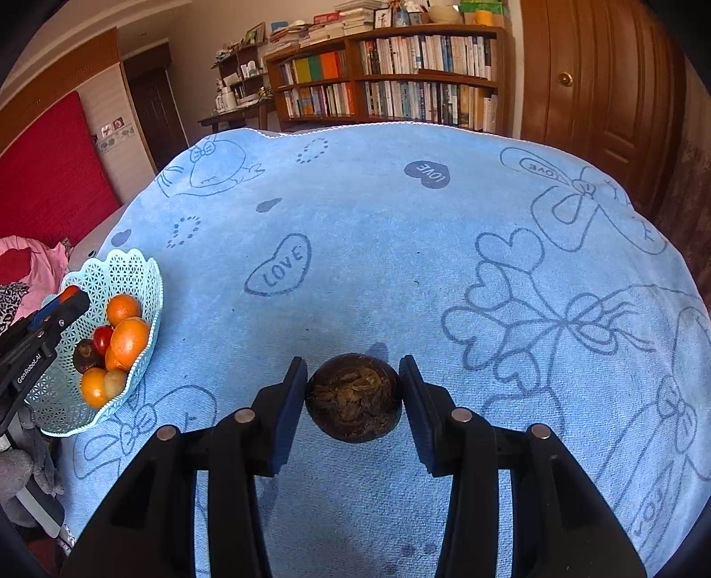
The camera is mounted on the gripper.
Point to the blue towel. (378, 231)
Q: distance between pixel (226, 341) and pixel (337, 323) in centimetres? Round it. Estimated: 9 cm.
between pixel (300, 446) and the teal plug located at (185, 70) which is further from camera The camera can't see the teal plug from here.
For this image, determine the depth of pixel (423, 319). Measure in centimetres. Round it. The depth is 19 cm.
